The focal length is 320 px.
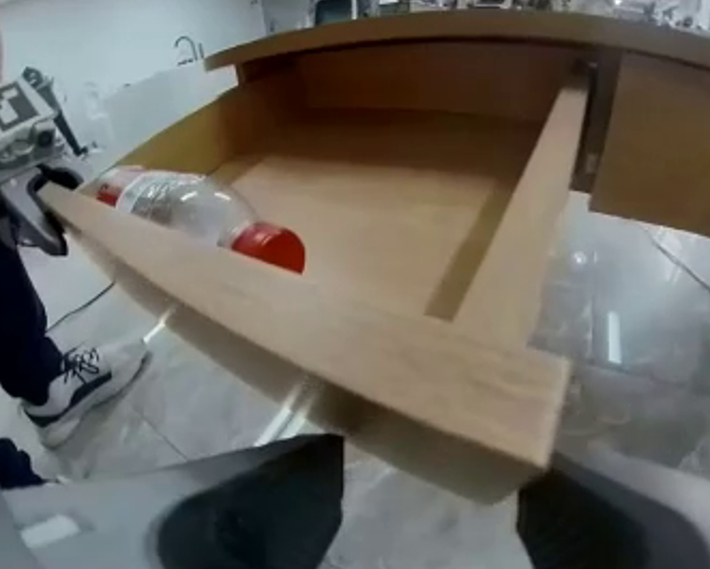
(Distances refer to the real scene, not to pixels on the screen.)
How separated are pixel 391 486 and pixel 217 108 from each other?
488 millimetres

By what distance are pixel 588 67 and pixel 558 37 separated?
0.071 m

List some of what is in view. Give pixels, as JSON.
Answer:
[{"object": "bottle", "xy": [179, 202]}]

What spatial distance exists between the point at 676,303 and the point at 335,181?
2.247ft

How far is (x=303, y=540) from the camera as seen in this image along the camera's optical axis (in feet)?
0.249

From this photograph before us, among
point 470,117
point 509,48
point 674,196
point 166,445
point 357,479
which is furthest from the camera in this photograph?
point 166,445

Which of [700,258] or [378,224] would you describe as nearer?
[378,224]

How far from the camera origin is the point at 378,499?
1.217ft

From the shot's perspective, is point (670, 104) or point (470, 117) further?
point (470, 117)

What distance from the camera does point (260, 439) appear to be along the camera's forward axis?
0.470 metres

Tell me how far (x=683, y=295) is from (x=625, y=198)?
553mm

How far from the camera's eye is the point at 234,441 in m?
0.476

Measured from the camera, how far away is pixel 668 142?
0.445 feet

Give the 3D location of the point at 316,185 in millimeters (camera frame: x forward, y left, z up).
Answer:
(257, 32, 79)

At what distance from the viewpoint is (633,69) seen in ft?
0.413

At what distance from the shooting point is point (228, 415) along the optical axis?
1.684 feet

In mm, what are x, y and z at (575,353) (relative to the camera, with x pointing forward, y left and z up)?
(447, -358, -118)

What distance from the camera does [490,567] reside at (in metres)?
0.277
